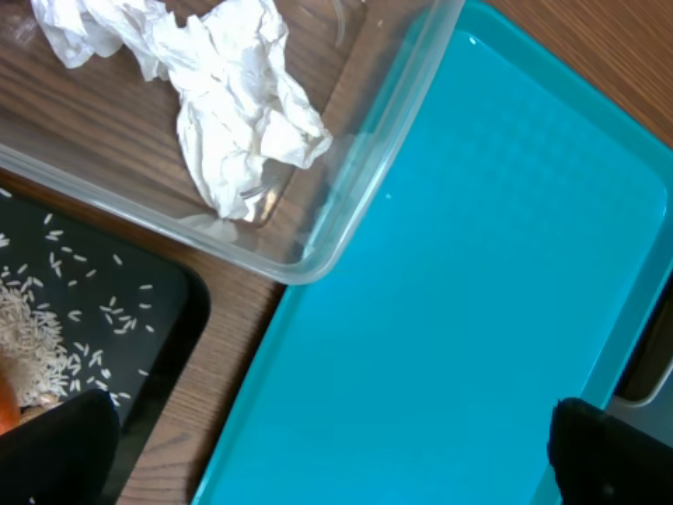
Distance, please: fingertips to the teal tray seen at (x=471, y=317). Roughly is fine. 0.27 m
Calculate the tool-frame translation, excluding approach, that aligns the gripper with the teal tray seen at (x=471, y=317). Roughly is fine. right: 0.10 m; down: 0.12 m
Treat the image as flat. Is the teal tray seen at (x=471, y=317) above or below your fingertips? above
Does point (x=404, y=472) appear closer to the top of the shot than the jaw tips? no
